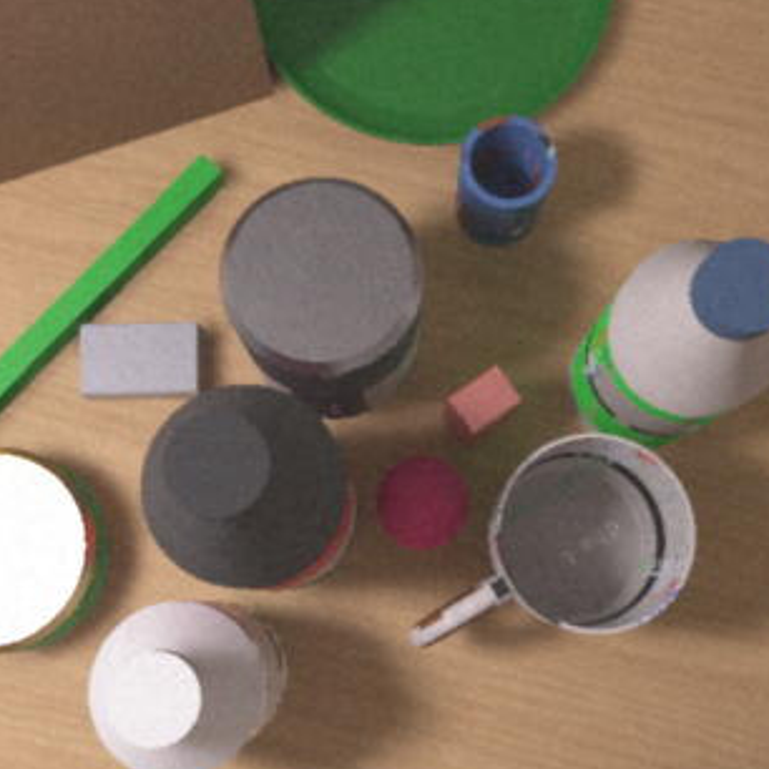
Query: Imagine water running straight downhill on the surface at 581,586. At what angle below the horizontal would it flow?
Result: 0°
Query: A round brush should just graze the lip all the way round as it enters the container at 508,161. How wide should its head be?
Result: 0.033m
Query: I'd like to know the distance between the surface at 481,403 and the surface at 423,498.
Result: 0.046m
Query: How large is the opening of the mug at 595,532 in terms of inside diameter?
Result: 0.071m
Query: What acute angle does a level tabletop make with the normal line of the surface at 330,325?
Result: 90°
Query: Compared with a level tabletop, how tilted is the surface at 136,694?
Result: 0°
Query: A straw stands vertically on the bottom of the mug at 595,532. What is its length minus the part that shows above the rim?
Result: 0.075m
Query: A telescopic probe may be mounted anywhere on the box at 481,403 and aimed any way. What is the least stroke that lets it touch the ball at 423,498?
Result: 0.011m
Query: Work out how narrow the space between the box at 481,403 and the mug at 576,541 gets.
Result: 0.021m
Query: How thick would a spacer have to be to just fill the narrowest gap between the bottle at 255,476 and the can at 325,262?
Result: 0.011m
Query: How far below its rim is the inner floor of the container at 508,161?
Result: 0.051m
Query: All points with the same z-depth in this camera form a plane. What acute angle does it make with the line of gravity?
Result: 79°
